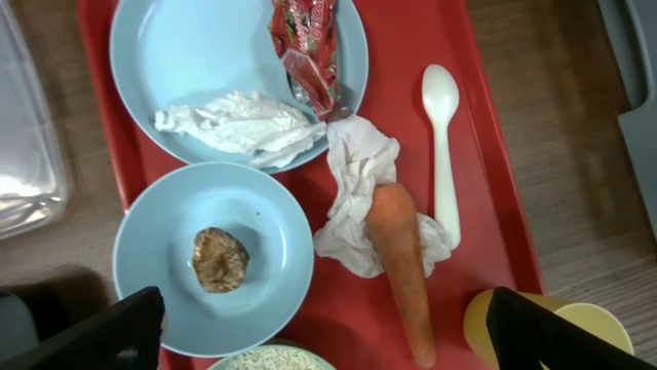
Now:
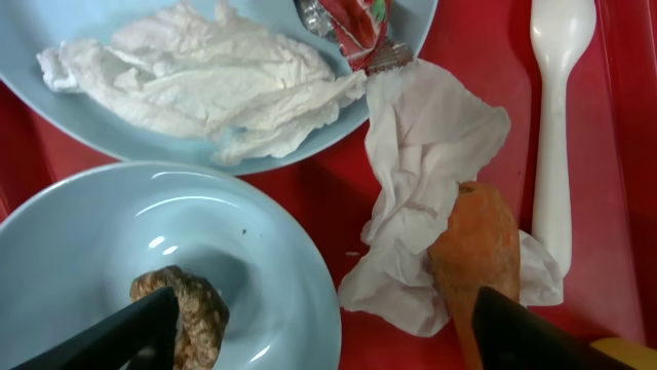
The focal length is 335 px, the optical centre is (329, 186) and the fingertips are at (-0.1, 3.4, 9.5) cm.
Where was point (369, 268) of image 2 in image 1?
[331, 229]
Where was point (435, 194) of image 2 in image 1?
[366, 186]
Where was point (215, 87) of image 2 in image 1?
[250, 129]
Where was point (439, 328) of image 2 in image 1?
[377, 274]
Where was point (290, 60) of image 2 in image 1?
[287, 116]
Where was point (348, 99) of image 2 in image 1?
[318, 136]
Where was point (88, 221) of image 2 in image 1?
[176, 197]
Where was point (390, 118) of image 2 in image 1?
[341, 146]
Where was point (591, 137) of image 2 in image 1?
[466, 161]
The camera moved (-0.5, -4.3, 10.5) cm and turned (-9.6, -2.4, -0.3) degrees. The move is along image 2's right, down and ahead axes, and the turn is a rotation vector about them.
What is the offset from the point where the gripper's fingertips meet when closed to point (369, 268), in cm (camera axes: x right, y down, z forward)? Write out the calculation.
In image 1: (331, 229)
Lens distortion: small
Corrected for the turn = (331, 229) rotated by (9.6, 2.4, 0.3) degrees = (345, 173)
Disparity in y = 173 - 268 = -95 px
Pixels from centre = 173 - 186 = -13 px
Depth = (focal length * move down - pixels from centre * move ahead) / disparity = (335 * (-4.3) - (-13) * 10.5) / (-95) = (-1440.5 - (-136.5)) / (-95) = -1304 / (-95) = 13.7 cm
Right of the camera = (x - centre x) * depth / focal length = (369 - 329) * 13.7 / 335 = 1.6 cm
Down from the camera = (y - centre y) * depth / focal length = (268 - 186) * 13.7 / 335 = 3.4 cm
From the fingertips = (right, down, depth) - fingertips = (1.6, 3.4, 13.7) - (-0.1, 3.4, 9.5) = (1.7, 0.0, 4.2) cm
Between the fingers? no
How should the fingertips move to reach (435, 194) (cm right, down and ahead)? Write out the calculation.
In image 1: (366, 186)
Lens distortion: small
Corrected for the turn = (366, 186) rotated by (9.6, 2.4, 0.3) degrees = (381, 129)
Disparity in y = 129 - 194 = -65 px
Pixels from centre = 129 - 186 = -57 px
Depth = (focal length * move down - pixels from centre * move ahead) / disparity = (335 * (-4.3) - (-57) * 10.5) / (-65) = (-1440.5 - (-598.5)) / (-65) = -842 / (-65) = 13.0 cm
Right of the camera = (x - centre x) * depth / focal length = (435 - 329) * 13.0 / 335 = 4.1 cm
Down from the camera = (y - centre y) * depth / focal length = (194 - 186) * 13.0 / 335 = 0.3 cm
From the fingertips = (right, down, depth) - fingertips = (4.1, 0.3, 13.0) - (-0.1, 3.4, 9.5) = (4.2, -3.1, 3.5) cm
Between the fingers? no
